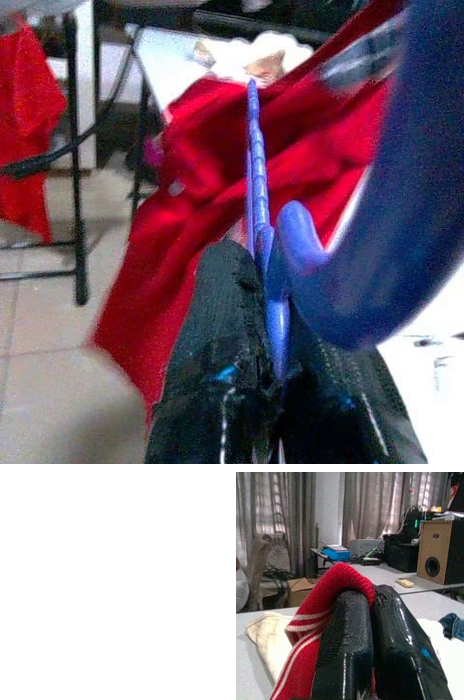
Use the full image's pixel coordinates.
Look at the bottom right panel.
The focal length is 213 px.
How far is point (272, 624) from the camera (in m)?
0.576
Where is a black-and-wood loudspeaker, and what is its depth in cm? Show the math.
Location: (447, 551)
Endpoints: (447, 584), (455, 520)
Span in the image = √((455 − 447)² + (584 − 520)²) = 64 px
Real span ≈ 32.5 cm
Distance = focal length × real span ÷ span in the image = 213 × 32.5 ÷ 64 = 108.2 cm
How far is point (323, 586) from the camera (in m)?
0.089
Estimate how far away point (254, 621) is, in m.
0.605
